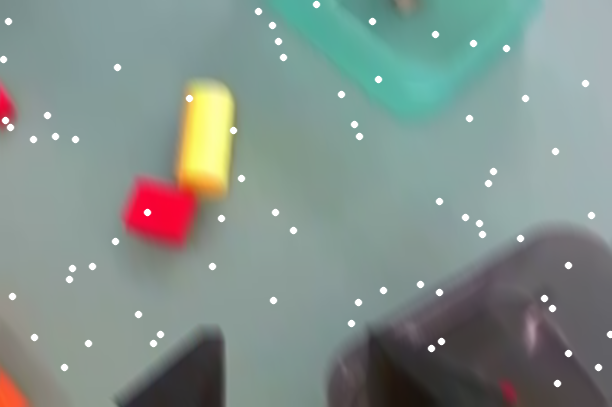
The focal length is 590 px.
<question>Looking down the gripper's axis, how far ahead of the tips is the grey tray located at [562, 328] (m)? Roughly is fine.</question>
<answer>0.19</answer>
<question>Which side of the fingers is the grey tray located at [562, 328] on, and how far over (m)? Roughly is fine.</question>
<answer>right by 0.16</answer>
